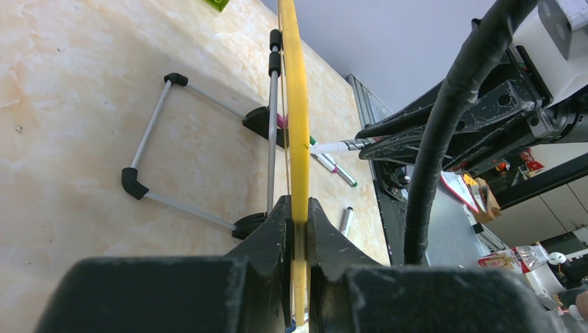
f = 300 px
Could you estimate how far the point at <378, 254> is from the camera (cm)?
Depth: 43.5 centimetres.

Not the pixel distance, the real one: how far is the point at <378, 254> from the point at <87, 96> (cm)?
They're about 39.3 centimetres apart.

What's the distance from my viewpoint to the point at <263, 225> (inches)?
The camera is 4.2 inches from the point at <263, 225>.

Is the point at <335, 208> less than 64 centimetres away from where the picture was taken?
Yes

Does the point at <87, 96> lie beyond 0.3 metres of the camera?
No

